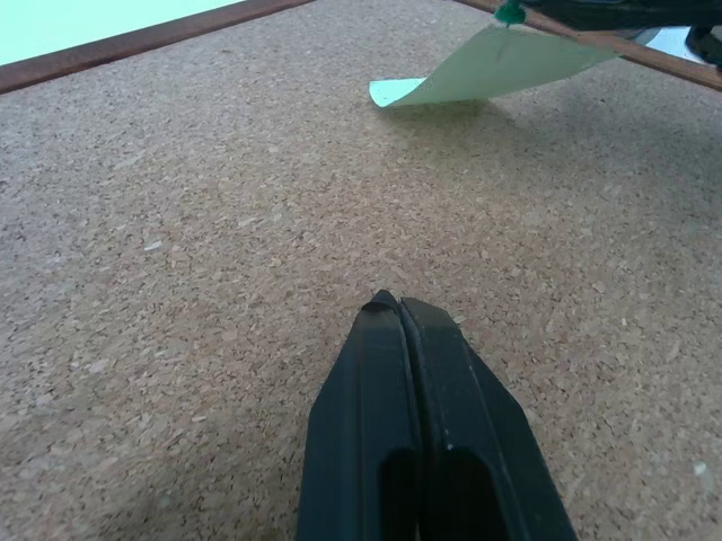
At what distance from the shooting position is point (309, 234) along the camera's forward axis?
0.124 m

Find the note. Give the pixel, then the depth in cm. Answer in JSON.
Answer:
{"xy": [496, 69], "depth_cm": 15.6}

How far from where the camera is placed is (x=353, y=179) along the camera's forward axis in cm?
14.1

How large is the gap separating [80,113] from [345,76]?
0.102m

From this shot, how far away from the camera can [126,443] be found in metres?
0.084

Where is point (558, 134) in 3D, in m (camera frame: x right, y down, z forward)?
(0.075, -0.053, 0.166)

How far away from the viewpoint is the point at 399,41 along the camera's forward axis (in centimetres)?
21.4

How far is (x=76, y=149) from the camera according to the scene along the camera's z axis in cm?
14.3

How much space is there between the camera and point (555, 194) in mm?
142

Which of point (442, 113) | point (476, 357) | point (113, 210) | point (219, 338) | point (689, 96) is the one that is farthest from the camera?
point (689, 96)

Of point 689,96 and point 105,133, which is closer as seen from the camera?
point 105,133

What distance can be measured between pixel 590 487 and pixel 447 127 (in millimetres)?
125

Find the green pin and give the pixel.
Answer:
(510,12)

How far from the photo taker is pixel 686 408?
0.096 meters

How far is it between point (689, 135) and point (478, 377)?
16.4 cm

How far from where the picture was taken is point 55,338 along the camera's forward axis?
98 mm

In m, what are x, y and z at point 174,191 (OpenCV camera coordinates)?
(-0.056, -0.025, 0.133)

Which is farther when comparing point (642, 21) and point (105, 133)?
point (105, 133)

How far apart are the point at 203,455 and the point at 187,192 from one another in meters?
0.080
